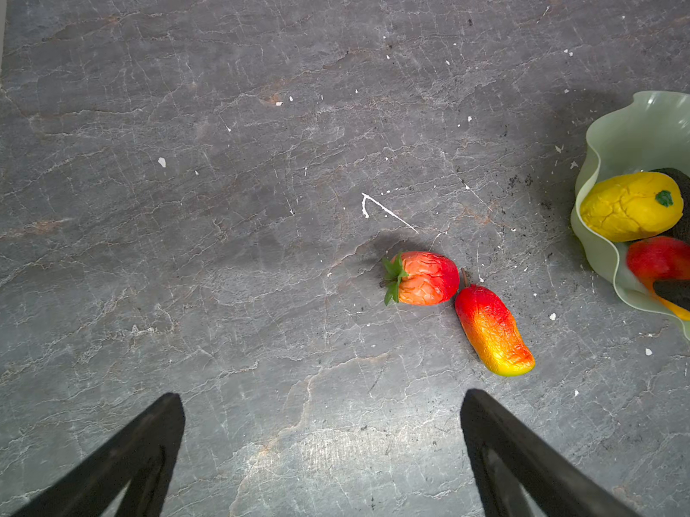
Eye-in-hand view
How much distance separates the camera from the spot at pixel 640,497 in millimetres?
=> Roughly 314mm.
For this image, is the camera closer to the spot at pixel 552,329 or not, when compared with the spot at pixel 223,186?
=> no
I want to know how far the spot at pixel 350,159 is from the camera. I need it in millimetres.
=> That's 304mm.
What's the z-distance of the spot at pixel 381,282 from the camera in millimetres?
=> It's 290mm away.
